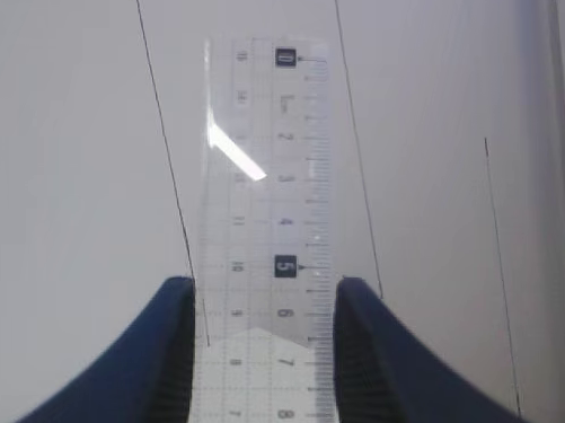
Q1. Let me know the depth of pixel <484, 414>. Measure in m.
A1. 0.073 m

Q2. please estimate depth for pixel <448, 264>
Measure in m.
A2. 1.318 m

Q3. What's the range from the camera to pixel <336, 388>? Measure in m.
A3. 0.117 m

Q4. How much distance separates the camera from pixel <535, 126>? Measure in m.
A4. 1.476 m

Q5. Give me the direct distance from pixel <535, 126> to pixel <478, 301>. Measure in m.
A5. 0.481 m

